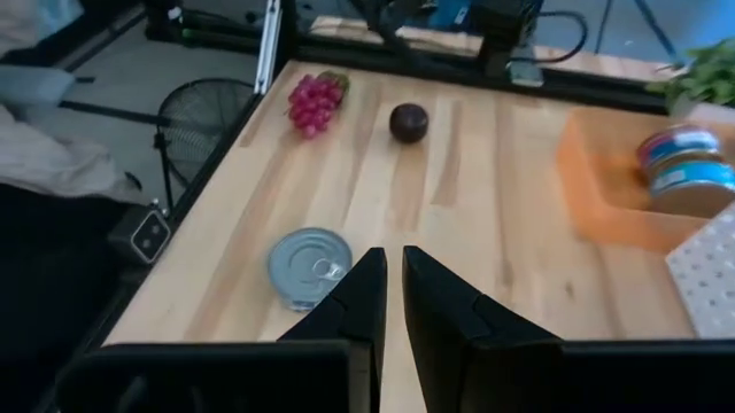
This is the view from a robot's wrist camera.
Operator: depth from camera for the dark plum
Robot: approximately 51.1 centimetres
Operator: Looking at the dark plum, how wide is it?
Robot: approximately 5.4 centimetres
